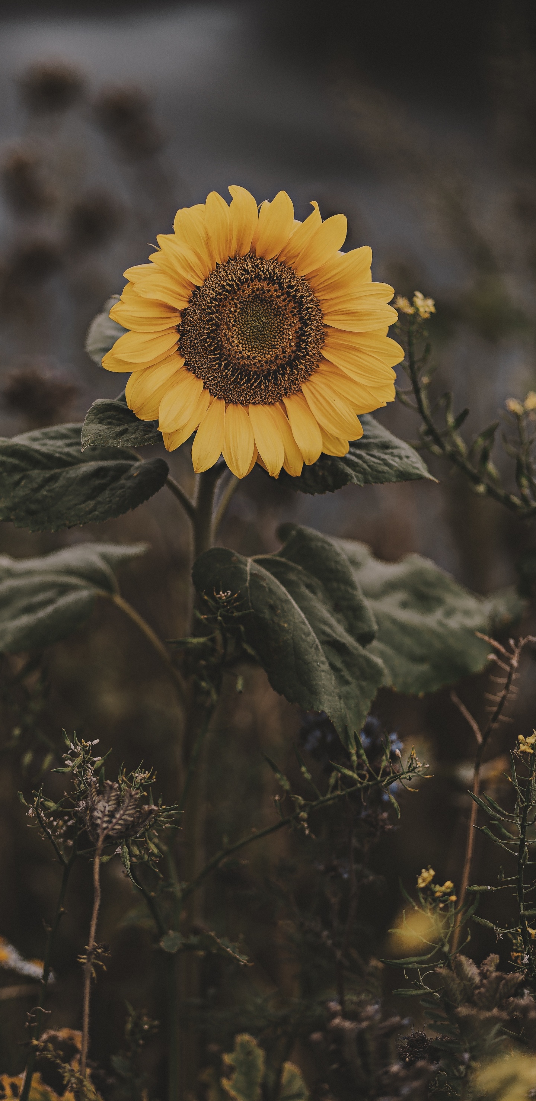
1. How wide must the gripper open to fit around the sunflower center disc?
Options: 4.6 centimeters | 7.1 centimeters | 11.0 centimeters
7.1 centimeters
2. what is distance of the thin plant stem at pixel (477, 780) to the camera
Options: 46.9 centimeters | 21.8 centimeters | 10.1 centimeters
46.9 centimeters
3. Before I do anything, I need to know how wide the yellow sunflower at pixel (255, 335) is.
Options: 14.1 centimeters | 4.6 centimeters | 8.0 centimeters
14.1 centimeters
